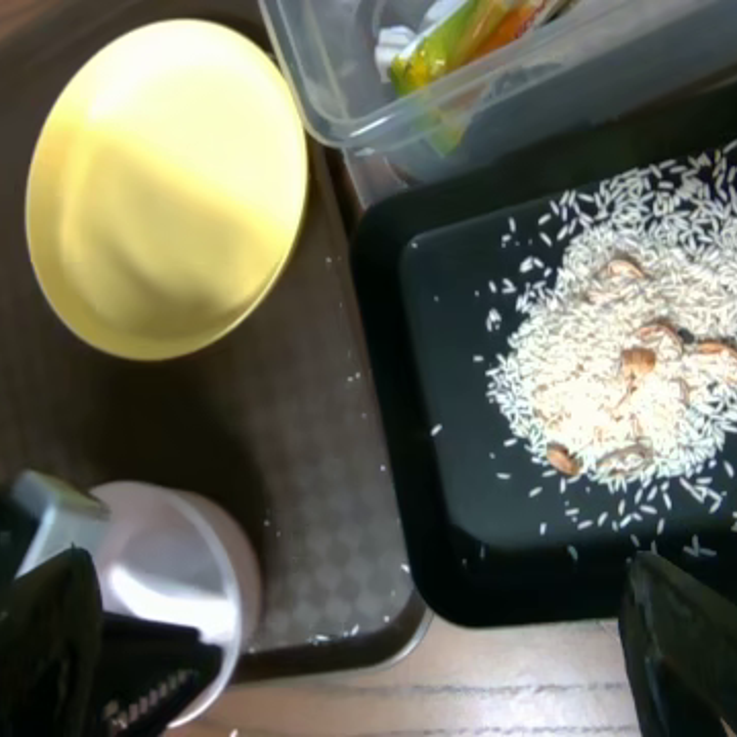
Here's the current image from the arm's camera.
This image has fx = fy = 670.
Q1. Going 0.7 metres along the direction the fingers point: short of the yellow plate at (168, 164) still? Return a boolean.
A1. false

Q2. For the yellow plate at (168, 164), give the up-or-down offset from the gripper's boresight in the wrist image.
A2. 0.019 metres up

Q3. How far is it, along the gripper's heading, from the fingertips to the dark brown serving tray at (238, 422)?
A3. about 0.240 metres

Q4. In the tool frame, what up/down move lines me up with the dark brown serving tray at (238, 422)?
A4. 0.105 metres down

